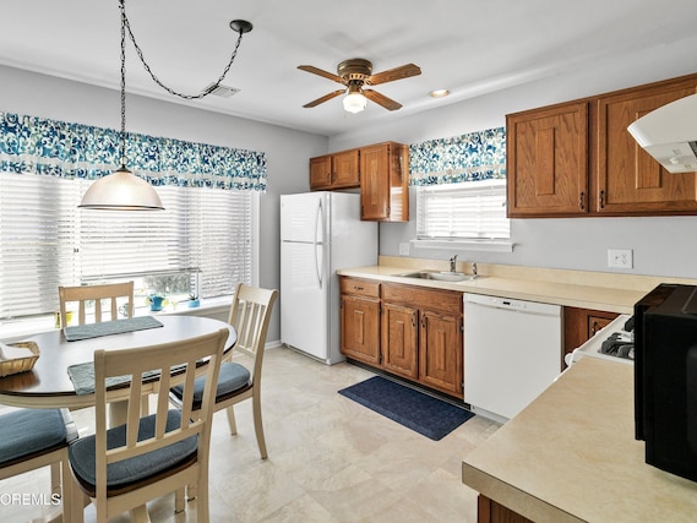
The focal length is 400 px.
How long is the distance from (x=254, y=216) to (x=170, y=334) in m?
2.42

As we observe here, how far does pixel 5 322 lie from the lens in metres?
2.95

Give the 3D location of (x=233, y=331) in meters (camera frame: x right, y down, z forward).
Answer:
(-0.69, 0.42, 2.37)

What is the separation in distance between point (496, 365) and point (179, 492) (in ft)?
7.00

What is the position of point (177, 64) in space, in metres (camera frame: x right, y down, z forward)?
(-1.26, -1.45, 2.90)

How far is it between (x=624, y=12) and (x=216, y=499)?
3445 millimetres

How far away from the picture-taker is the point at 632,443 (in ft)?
2.95

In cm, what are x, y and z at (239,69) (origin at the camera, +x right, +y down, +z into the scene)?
(-83, -146, 302)

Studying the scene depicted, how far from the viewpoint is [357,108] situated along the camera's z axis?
2.64m

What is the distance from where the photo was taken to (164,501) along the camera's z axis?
2.00m

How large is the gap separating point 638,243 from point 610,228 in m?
0.20

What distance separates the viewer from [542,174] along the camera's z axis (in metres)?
2.88

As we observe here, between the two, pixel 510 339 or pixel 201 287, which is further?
pixel 201 287

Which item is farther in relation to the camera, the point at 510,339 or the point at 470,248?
the point at 470,248

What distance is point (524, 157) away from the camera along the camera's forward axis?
2.96 m

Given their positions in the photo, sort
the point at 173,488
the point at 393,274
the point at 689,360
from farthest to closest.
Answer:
the point at 393,274 → the point at 173,488 → the point at 689,360

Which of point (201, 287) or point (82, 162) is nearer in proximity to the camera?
point (82, 162)

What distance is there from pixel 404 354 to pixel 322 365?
0.96m

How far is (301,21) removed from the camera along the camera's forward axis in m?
2.34

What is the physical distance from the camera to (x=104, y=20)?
7.45 ft

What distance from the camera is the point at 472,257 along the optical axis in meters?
3.77

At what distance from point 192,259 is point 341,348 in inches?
70.0

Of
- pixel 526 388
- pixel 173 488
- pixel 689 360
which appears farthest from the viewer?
pixel 526 388
